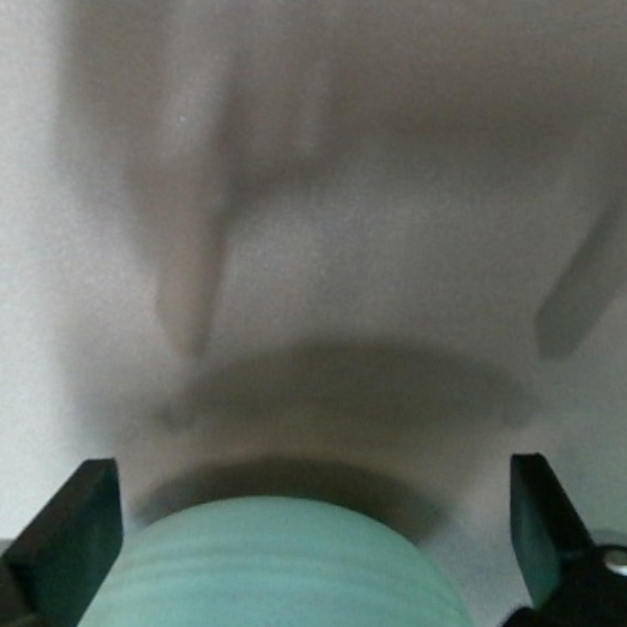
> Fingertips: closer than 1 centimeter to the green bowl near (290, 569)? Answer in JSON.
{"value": false}
